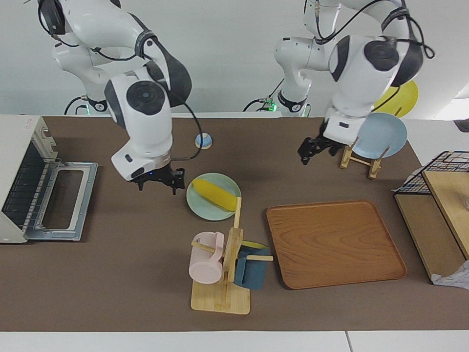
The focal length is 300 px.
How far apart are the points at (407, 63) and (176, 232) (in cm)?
72.5
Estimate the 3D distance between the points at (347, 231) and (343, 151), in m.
0.345
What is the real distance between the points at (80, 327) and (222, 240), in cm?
44.5
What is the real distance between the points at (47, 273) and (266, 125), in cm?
93.5
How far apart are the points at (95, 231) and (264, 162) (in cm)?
63.4
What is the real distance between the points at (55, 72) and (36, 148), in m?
0.989
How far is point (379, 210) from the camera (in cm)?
100.0
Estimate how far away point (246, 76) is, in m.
1.834
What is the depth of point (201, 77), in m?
1.831
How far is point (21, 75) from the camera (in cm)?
176.0
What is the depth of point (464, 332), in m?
0.797
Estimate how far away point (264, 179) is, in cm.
107.1
